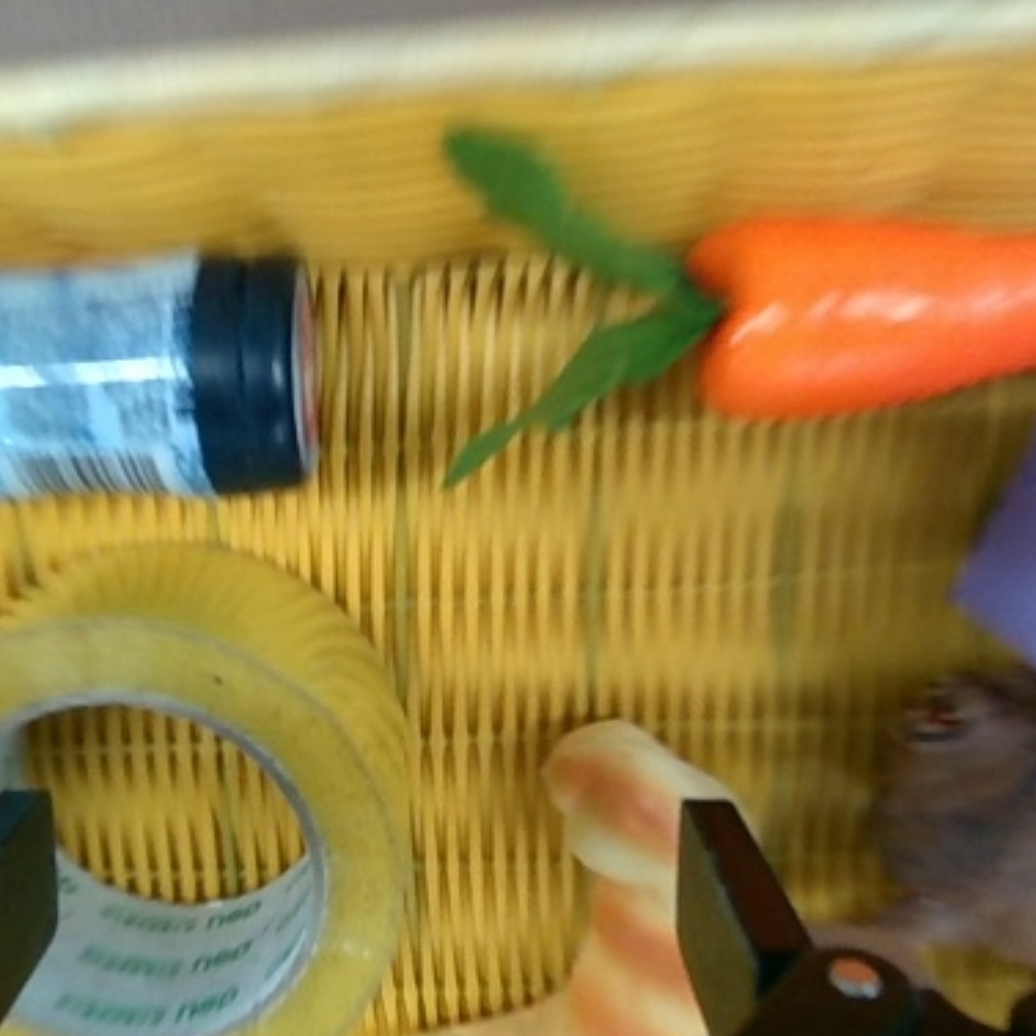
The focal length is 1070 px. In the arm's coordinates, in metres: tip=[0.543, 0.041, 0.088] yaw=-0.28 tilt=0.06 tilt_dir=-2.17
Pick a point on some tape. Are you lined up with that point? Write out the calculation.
Tape: at (229, 993)
Where the gripper would land: (400, 650)
Gap right in the picture ≈ -0.035 m
Gap up in the picture ≈ -0.066 m
Picture right, in the arm's axes = (cos(yaw), sin(yaw)) = (cos(-0.28), sin(-0.28)) = (0.961, -0.276)
Picture up, in the arm's axes = (-sin(yaw), cos(yaw)) = (0.276, 0.961)
Move = gap right · picture right + gap up · picture up = -0.035 · (0.961, -0.276) + (-0.066) · (0.276, 0.961) = (-0.052, -0.054) m
Target = tip + move = (0.543, 0.041) + (-0.052, -0.054) = (0.491, -0.013) m
Distance to move = √((-0.052)² + (-0.054)²) = 0.075 m
Lined up (within 0.02 m)? 0.075 ≥ 0.02, so no
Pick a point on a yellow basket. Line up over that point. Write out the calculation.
Yellow basket: at (724, 583)
Where the gripper would land: (400, 650)
Gap right in the picture ≈ 0.071 m
Gap up in the picture ≈ 0.014 m
Picture right, in the arm's axes = (cos(yaw), sin(yaw)) = (cos(-0.28), sin(-0.28)) = (0.961, -0.276)
Picture up, in the arm's axes = (-sin(yaw), cos(yaw)) = (0.276, 0.961)
Move = gap right · picture right + gap up · picture up = 0.071 · (0.961, -0.276) + 0.014 · (0.276, 0.961) = (0.072, -0.006) m
Target = tip + move = (0.543, 0.041) + (0.072, -0.006) = (0.615, 0.035) m
Distance to move = √(0.072² + (-0.006)²) = 0.072 m
Lined up already (within 0.02 m)? 0.072 ≥ 0.02, so no
